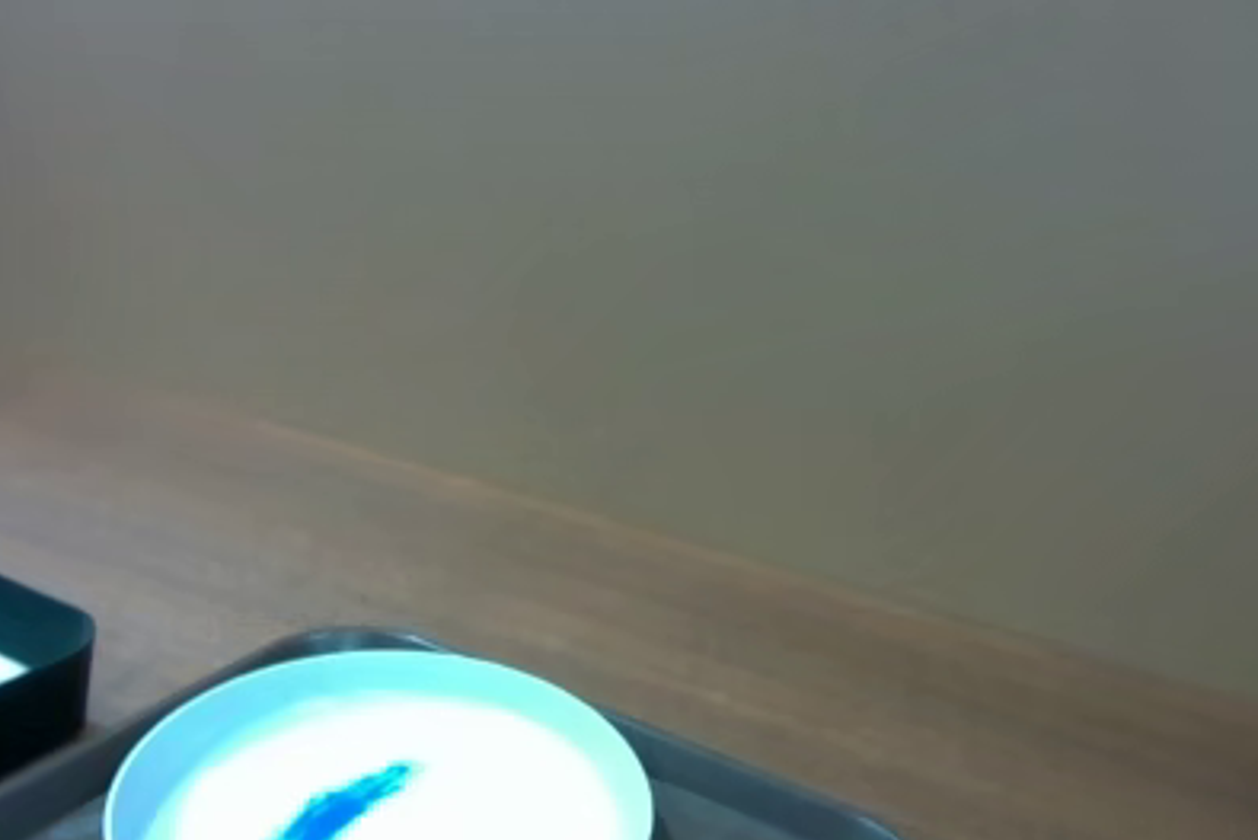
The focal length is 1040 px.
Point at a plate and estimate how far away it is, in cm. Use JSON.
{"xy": [381, 812], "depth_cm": 38.2}
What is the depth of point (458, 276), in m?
0.656
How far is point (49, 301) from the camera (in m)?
0.800
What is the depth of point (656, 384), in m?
0.631
